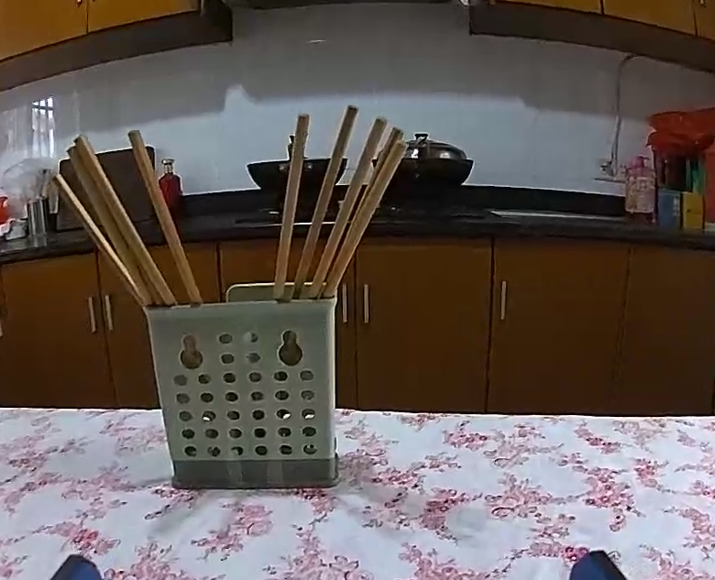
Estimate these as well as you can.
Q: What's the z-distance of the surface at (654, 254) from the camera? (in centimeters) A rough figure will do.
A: 147
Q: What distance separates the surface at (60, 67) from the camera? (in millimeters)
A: 1871
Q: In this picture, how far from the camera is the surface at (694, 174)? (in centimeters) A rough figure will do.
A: 180
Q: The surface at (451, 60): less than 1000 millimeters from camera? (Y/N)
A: N
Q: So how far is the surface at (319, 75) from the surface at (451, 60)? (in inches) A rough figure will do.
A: 19
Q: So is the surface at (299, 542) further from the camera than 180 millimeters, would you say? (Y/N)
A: Y
